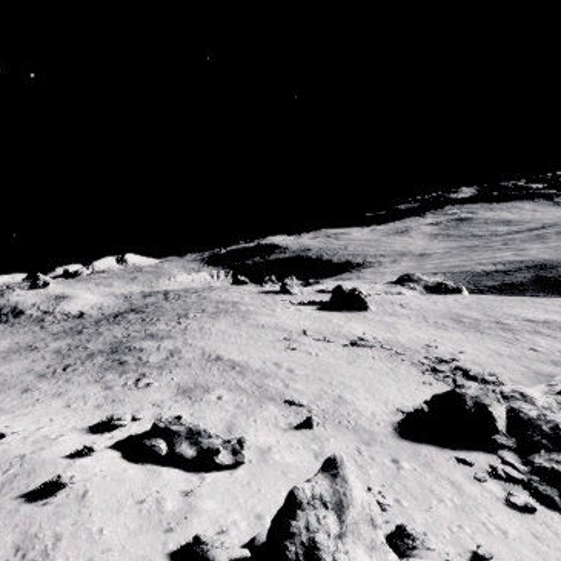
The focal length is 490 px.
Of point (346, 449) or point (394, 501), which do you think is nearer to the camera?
point (394, 501)

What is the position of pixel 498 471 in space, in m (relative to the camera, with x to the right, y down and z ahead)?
(8.00, 6.87, 18.76)

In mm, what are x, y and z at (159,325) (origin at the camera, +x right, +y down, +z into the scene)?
(-10934, 3852, 45592)

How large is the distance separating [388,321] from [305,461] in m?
33.4

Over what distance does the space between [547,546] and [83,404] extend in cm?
1788

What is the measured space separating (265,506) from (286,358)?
18.3 m

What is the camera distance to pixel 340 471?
35.9 ft

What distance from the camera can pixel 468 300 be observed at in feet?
216

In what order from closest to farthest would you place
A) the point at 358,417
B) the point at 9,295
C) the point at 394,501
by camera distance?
the point at 394,501
the point at 358,417
the point at 9,295

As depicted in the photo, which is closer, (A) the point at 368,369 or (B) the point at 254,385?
(B) the point at 254,385

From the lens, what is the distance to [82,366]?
31.5 metres

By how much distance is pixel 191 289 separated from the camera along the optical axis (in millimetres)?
80182

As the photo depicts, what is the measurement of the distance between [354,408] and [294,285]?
46478 mm

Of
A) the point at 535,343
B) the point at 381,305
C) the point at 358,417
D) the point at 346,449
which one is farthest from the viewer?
the point at 381,305

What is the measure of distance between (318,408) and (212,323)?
22.1 metres

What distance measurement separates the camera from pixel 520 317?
52.0m

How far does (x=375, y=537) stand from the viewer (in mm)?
11150

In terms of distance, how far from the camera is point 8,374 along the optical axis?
31767mm

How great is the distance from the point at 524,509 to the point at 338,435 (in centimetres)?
660

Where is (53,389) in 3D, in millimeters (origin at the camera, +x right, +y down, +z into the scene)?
(-11404, 5355, 25868)

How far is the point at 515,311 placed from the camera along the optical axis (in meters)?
55.8

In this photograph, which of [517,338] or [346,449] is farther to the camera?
[517,338]

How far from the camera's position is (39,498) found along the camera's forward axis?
41.1 ft
